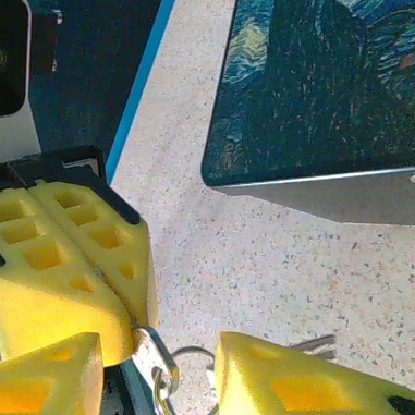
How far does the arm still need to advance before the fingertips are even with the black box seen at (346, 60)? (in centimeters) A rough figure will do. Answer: 8 cm
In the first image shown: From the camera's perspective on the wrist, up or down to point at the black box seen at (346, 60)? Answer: up
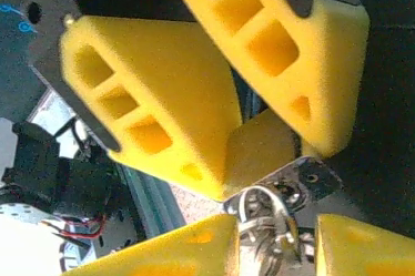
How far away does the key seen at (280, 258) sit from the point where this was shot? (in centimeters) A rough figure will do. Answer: 10 cm
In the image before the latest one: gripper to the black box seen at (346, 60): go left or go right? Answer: right
